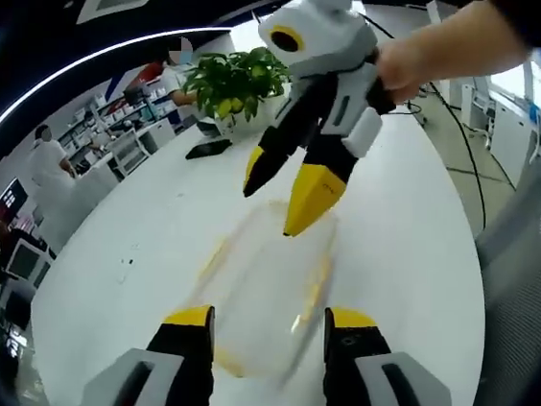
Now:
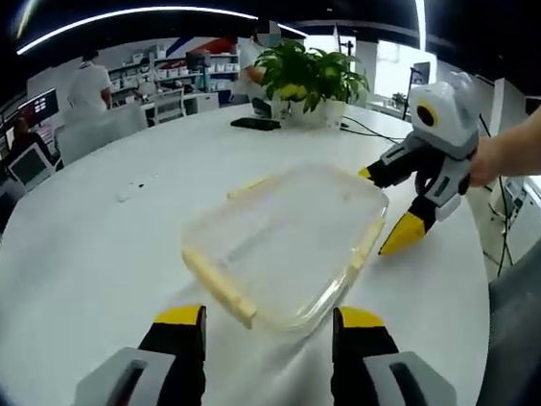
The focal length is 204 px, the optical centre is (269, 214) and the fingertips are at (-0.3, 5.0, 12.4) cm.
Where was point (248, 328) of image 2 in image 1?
[240, 376]
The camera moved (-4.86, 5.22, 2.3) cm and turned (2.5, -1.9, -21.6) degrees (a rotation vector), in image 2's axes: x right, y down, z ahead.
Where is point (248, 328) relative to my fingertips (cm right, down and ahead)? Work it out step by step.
Match in image 1: (240, 376)
Lens distortion: too large to triangulate
Depth by eye ~ 10.6 cm
Right of the camera ~ -1.2 cm
Down from the camera ~ 6.7 cm
Offset = (right, down, depth) - fingertips = (-1.2, 6.7, 10.6) - (-0.3, 5.0, 12.4) = (-0.9, 1.7, -1.8) cm
Is that point where the fingertips would close? maybe
